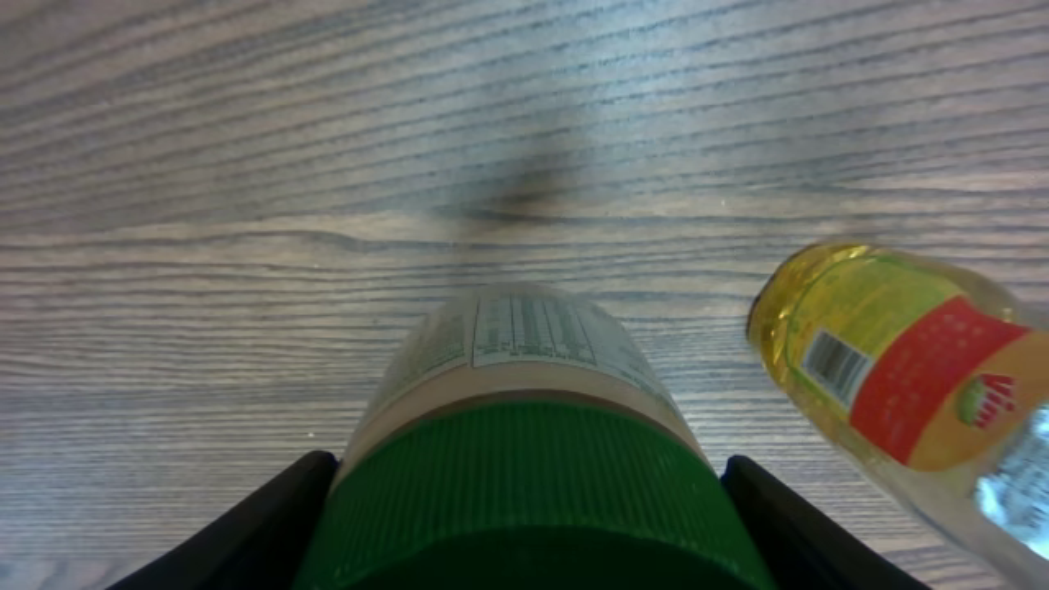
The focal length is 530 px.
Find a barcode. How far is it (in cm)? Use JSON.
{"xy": [836, 363], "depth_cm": 16.0}
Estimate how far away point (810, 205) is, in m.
0.21
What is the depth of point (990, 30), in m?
0.19
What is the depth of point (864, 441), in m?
0.14
